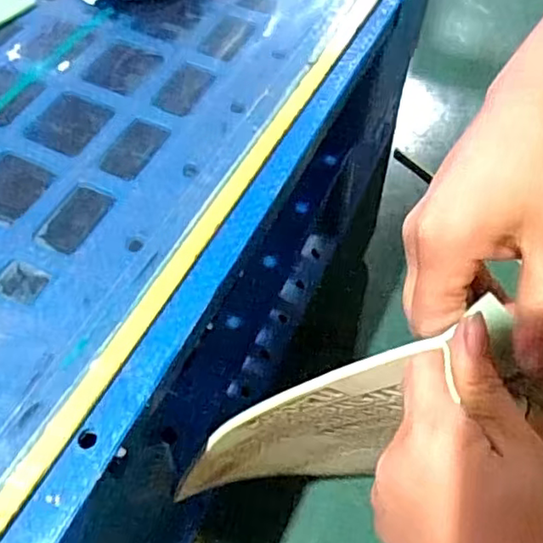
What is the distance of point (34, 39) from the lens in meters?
0.426

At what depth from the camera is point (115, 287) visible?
32.8cm

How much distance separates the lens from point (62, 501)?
27.7cm

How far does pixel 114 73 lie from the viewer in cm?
41.1

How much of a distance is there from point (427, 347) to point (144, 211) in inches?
7.02

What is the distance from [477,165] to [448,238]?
34 millimetres

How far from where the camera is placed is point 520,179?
24.2 centimetres

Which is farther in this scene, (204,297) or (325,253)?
(325,253)

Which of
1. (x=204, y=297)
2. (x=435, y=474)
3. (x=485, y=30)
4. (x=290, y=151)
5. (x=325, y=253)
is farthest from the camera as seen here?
(x=485, y=30)

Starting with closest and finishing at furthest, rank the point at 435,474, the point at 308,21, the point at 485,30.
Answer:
the point at 435,474
the point at 308,21
the point at 485,30

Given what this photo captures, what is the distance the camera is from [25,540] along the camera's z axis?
0.881 ft

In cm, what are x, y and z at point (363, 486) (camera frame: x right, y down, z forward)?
(8.3, 19.0, 56.7)

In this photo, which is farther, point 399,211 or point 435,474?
point 399,211

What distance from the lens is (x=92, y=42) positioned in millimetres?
425

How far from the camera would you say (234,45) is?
16.58 inches

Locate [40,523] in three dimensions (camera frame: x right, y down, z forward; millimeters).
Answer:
(-98, 106, 272)

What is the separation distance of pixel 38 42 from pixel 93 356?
0.245m

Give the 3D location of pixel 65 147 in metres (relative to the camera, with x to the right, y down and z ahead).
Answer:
(-0.128, -0.078, 0.380)

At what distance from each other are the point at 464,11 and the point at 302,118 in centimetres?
64.9

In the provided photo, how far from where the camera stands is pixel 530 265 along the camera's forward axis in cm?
24.1

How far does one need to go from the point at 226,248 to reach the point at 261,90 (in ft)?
0.401

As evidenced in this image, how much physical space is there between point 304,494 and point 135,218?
0.325 meters

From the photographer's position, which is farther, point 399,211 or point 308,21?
point 399,211
